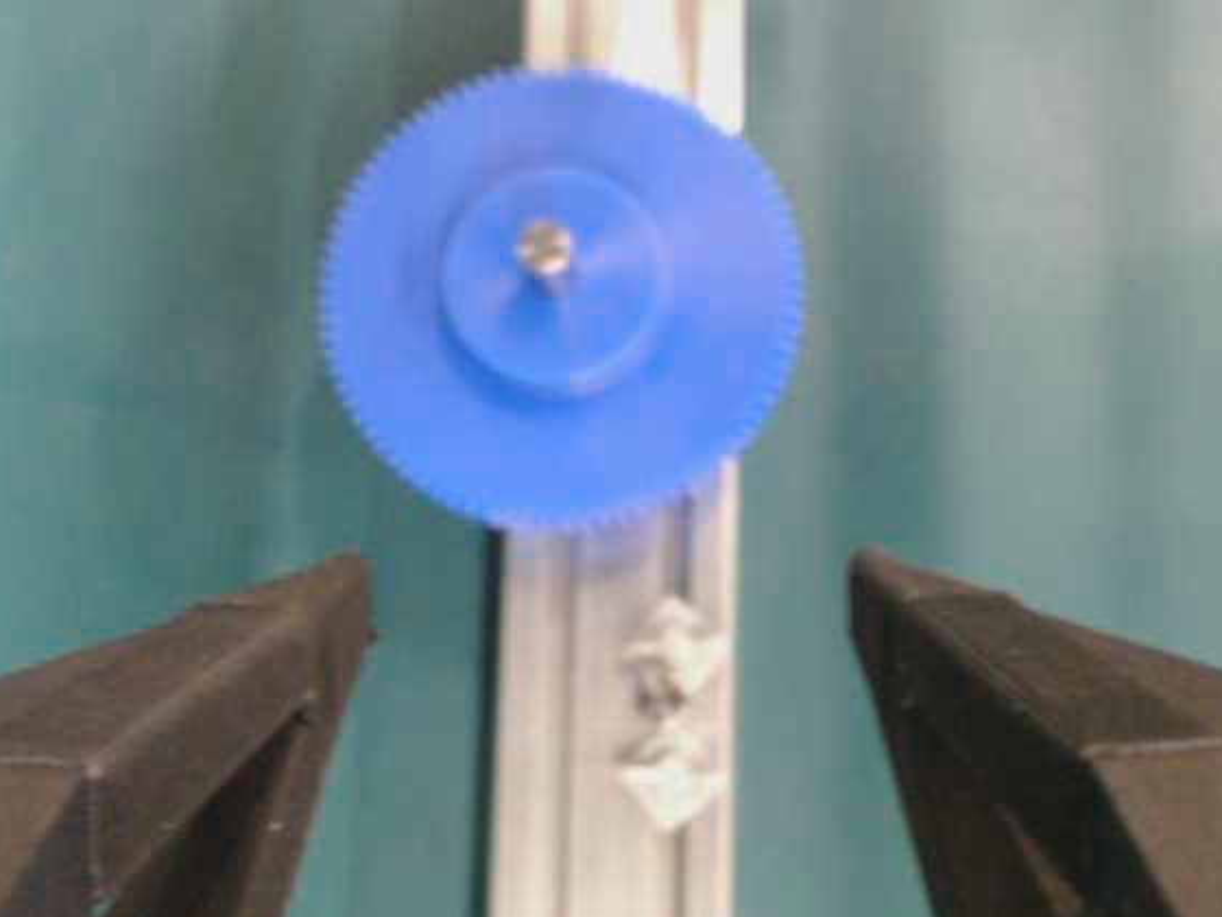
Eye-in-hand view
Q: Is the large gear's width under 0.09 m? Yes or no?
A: no
